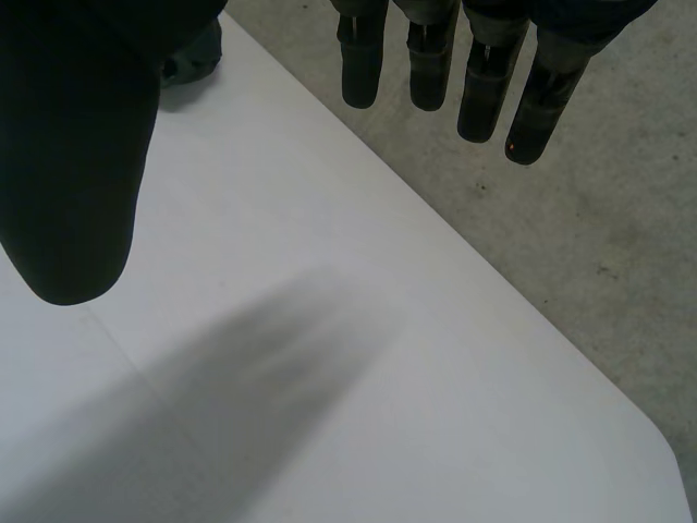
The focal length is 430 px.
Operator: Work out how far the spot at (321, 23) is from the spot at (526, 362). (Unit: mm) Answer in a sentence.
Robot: The spot at (321, 23) and the spot at (526, 362) are 610 mm apart.
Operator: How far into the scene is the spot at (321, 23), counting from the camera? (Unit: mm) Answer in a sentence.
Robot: The spot at (321, 23) appears at a camera distance of 711 mm.
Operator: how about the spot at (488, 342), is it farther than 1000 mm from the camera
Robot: No
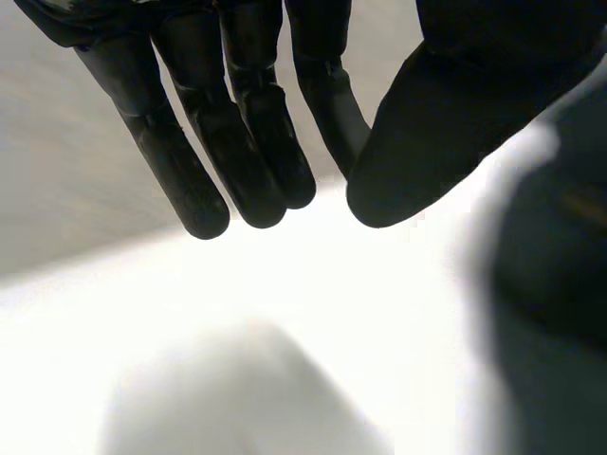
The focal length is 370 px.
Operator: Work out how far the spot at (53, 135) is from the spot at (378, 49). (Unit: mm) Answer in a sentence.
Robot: The spot at (53, 135) and the spot at (378, 49) are 525 mm apart.
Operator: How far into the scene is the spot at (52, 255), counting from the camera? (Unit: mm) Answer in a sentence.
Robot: The spot at (52, 255) appears at a camera distance of 501 mm.
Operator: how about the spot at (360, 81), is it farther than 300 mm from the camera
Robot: Yes
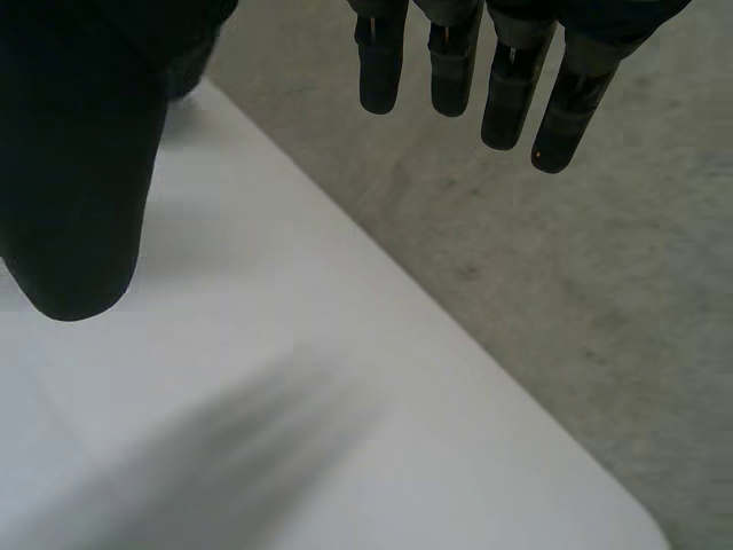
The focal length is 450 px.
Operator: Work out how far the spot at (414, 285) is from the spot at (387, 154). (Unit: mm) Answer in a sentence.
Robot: The spot at (414, 285) and the spot at (387, 154) are 216 mm apart.
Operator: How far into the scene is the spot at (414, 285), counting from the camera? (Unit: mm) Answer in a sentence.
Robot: The spot at (414, 285) appears at a camera distance of 725 mm.
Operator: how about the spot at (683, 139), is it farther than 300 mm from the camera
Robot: Yes
